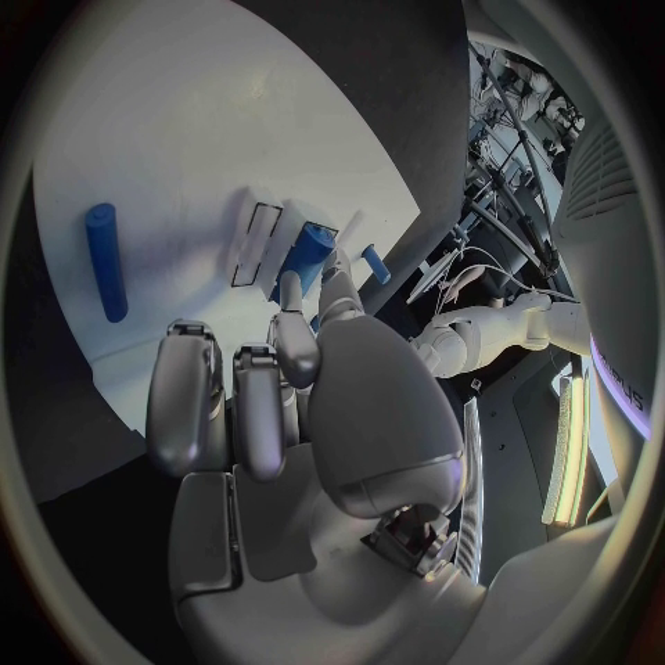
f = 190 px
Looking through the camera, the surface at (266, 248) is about 117 mm away.
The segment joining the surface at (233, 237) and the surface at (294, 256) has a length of 43 mm.
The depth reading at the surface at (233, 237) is 105 mm.
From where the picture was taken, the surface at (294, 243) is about 122 mm away.
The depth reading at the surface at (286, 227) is 112 mm.
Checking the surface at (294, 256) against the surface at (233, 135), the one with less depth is the surface at (233, 135).
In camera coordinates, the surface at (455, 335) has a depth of 310 mm.
